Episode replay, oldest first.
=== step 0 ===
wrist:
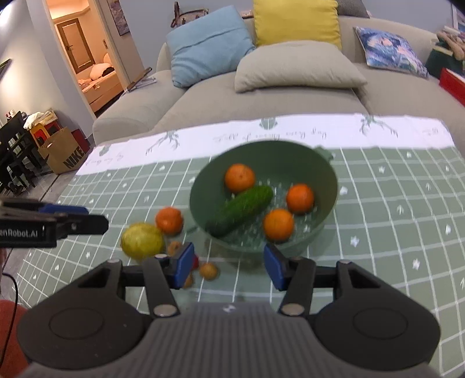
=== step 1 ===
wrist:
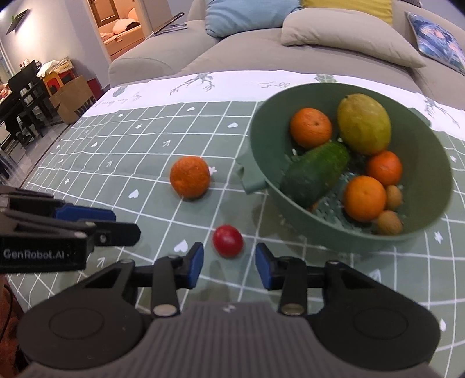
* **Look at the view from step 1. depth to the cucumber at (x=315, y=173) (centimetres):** 14
